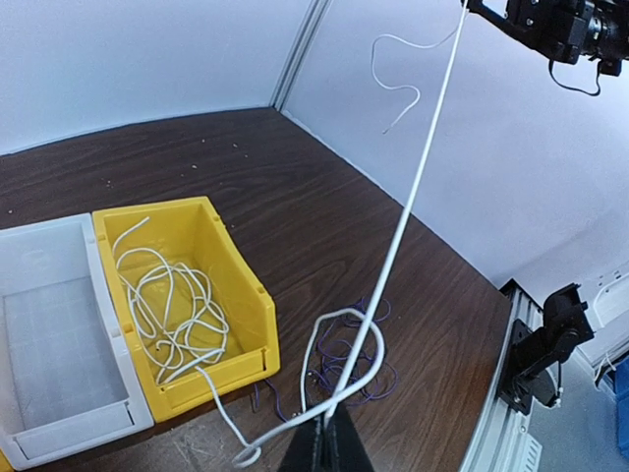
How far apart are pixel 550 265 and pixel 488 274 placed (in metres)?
0.140

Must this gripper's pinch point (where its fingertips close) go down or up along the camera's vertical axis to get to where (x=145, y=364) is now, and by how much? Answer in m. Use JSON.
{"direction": "down", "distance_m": 0.027}

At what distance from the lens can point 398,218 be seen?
2.013 feet

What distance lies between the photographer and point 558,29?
19.1cm

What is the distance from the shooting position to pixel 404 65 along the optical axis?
1.960 feet

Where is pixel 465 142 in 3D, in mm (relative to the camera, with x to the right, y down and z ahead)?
(279, -205, 589)

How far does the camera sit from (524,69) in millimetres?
466

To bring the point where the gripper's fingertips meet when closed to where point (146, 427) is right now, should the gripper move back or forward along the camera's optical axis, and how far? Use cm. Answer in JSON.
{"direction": "forward", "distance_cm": 10.2}

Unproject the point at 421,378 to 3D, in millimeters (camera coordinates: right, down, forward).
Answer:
(119, 160, 369)

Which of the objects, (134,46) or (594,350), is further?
(594,350)

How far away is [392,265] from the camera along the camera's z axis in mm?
504

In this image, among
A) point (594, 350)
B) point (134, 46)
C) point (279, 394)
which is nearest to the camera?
point (279, 394)

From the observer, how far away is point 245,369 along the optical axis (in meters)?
0.256

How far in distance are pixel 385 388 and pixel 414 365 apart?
0.196 ft

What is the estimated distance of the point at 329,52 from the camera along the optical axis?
2.227 ft

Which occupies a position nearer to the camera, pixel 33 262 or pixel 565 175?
pixel 33 262

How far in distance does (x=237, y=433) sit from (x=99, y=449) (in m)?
0.119

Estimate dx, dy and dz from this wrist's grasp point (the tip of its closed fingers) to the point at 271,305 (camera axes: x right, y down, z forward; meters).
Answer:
(-0.043, -0.005, 0.172)

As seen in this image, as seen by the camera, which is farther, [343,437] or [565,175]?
[565,175]

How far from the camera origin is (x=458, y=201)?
63.9 cm

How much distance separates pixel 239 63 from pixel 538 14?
1.938ft

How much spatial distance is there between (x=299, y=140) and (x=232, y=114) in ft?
0.507

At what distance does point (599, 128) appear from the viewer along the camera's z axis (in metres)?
0.422

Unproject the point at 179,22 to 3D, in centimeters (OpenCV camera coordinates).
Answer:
(-24.8, -38.6, 44.4)

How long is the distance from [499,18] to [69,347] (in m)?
0.471

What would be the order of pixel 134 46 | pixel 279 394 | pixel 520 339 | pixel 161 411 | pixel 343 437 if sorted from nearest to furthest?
pixel 343 437
pixel 161 411
pixel 279 394
pixel 134 46
pixel 520 339

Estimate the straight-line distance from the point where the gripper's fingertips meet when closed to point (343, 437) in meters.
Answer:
0.023
